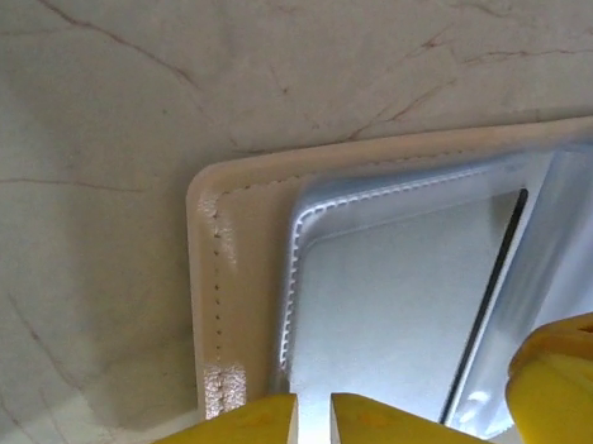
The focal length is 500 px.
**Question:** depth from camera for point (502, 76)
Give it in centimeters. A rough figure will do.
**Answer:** Approx. 9 cm

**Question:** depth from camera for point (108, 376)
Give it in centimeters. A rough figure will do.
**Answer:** Approx. 8 cm

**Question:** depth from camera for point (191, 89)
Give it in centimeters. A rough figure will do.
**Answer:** Approx. 6 cm

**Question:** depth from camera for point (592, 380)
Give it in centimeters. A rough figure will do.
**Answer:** Approx. 9 cm

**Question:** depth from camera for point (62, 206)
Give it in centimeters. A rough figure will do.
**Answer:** Approx. 6 cm

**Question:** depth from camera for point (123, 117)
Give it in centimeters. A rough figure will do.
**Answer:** Approx. 6 cm

